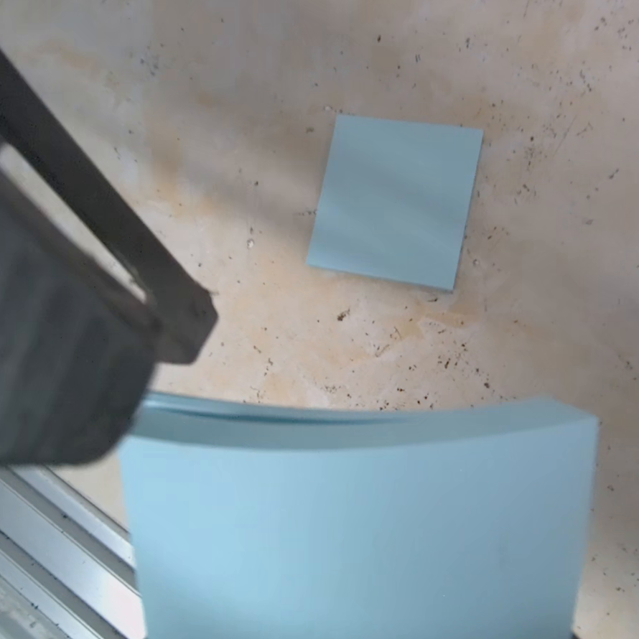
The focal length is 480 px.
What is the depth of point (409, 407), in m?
0.234
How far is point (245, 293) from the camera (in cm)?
25.6
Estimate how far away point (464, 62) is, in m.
0.244
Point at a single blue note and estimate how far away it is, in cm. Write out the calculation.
Pixel: (395, 203)
Edges: (379, 278), (409, 121)
Size in the image = √((409 - 379)² + (278 - 121)²) = 160 px
Real size ≈ 7.6 cm
Distance from the camera = focal length · real size / size in the image = 480 · 7.6 / 160 = 22.8 cm
